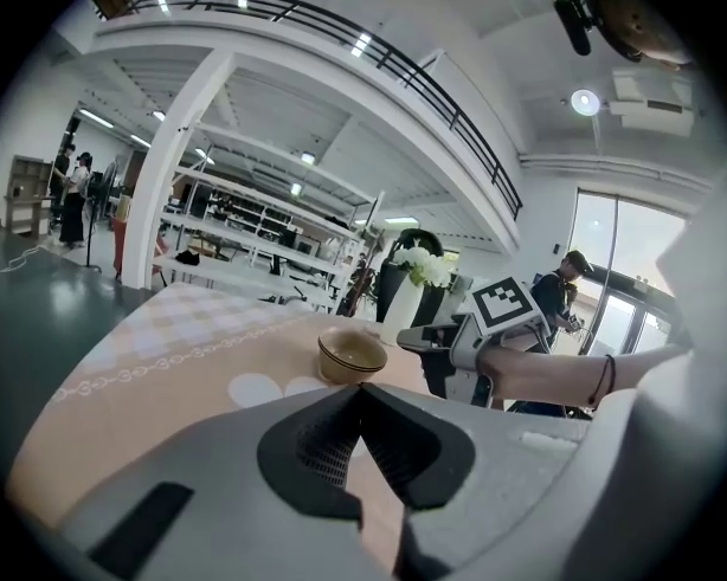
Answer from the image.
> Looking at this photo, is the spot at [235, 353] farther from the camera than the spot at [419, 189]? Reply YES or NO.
NO
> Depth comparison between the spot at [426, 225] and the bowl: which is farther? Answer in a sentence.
Of the spot at [426, 225] and the bowl, the one farther from the camera is the spot at [426, 225].
